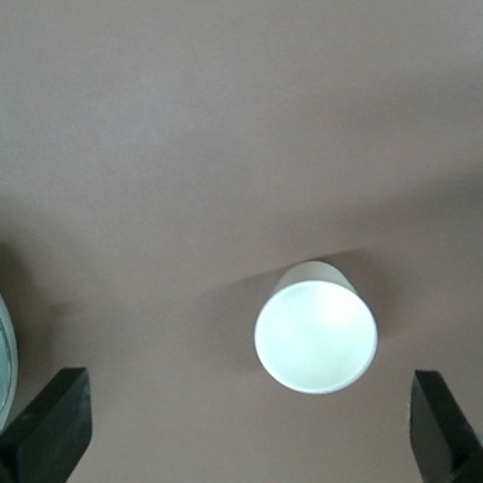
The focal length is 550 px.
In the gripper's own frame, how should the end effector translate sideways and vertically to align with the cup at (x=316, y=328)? 30 millimeters right / 42 millimeters down
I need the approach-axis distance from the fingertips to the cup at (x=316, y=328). 187 millimeters
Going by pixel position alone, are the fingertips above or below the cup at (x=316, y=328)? below
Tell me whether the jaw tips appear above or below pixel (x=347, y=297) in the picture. below
